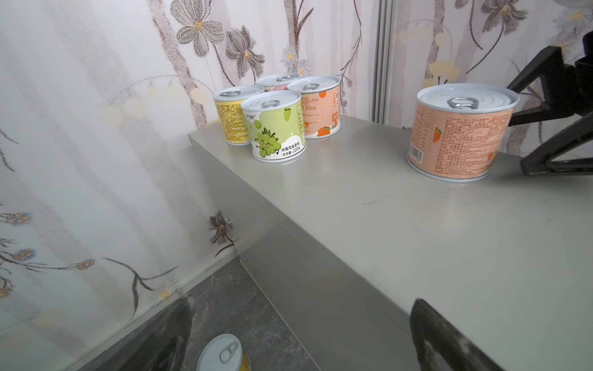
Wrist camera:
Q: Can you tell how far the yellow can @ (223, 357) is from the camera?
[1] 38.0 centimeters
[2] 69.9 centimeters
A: [1] 38.0 centimeters
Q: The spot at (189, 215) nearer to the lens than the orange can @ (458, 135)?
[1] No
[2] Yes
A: [1] No
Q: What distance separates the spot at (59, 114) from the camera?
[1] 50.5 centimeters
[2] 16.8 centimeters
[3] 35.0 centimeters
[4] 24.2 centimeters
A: [3] 35.0 centimeters
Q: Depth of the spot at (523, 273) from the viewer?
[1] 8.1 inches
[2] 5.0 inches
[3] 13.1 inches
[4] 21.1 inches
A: [2] 5.0 inches
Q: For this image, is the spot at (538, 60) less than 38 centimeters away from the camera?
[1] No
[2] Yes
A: [2] Yes
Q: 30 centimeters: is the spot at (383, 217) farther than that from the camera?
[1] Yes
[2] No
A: [2] No
